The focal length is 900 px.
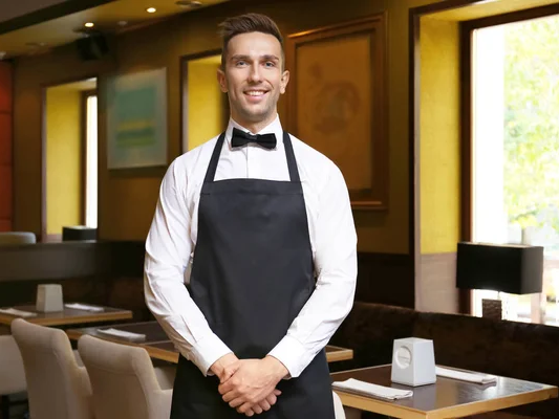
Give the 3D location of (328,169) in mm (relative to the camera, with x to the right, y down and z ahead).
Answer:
(115, -94, 2099)

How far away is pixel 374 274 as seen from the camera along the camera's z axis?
555cm

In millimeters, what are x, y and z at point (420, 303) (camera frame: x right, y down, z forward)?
(830, 555, 5340)

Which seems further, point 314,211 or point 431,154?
point 431,154

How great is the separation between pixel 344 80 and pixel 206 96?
6.23 ft

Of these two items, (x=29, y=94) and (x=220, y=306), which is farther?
(x=29, y=94)

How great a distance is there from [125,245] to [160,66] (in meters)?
1.54

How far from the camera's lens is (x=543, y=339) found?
4235 millimetres

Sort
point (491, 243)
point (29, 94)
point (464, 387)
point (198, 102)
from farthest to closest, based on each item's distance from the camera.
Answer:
point (29, 94)
point (198, 102)
point (491, 243)
point (464, 387)

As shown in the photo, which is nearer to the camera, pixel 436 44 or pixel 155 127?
pixel 436 44

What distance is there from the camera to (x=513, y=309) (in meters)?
5.02

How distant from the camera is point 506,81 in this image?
5.22m

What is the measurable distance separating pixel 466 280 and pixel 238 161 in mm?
2813

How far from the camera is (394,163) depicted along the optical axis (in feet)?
17.6

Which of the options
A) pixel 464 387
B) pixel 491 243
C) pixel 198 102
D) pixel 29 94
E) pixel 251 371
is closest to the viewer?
pixel 251 371

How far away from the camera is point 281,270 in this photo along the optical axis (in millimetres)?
2014

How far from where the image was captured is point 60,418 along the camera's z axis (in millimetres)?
4018

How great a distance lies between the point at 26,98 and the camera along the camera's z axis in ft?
30.8

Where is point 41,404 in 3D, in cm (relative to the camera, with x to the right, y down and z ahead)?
(-110, 91, 418)

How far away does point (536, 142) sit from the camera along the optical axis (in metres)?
5.03

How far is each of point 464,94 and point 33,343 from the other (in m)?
2.94

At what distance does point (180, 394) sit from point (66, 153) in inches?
304

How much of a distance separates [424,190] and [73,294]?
306 centimetres
